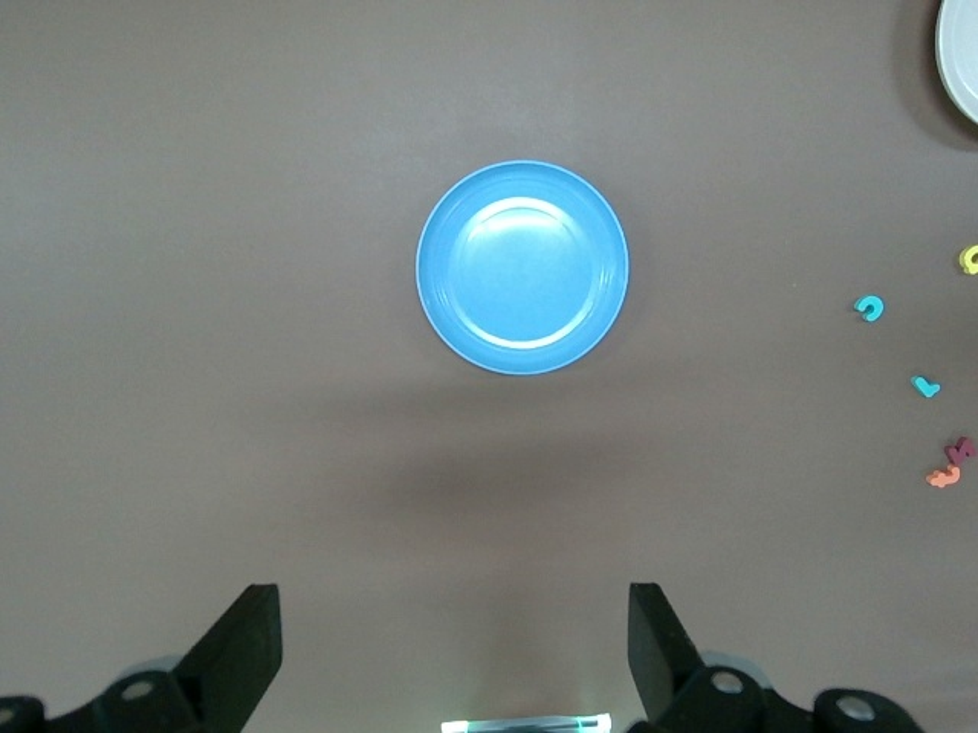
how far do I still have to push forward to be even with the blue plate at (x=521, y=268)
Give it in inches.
approximately 16.5 inches
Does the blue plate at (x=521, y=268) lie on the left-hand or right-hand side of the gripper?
right
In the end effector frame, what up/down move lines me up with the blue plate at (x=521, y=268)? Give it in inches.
5.0 inches up
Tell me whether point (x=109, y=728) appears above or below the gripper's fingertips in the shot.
below
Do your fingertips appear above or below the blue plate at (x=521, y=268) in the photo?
below
